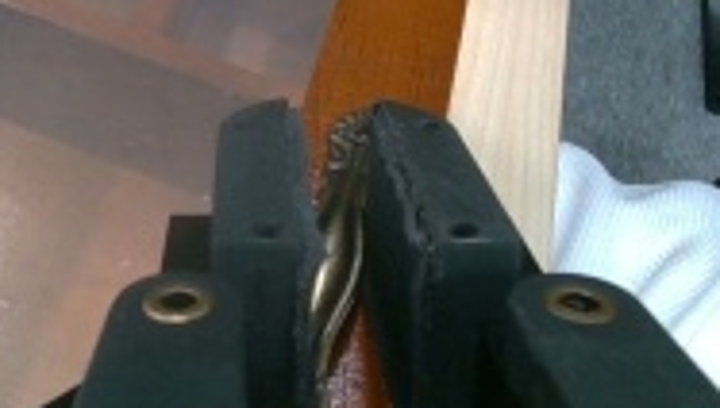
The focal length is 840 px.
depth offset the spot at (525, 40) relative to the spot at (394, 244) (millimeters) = 227
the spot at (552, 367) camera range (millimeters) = 68
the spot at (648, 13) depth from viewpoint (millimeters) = 1632
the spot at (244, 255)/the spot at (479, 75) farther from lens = spot at (479, 75)
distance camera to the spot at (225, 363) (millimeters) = 65
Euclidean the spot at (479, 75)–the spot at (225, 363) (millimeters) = 246
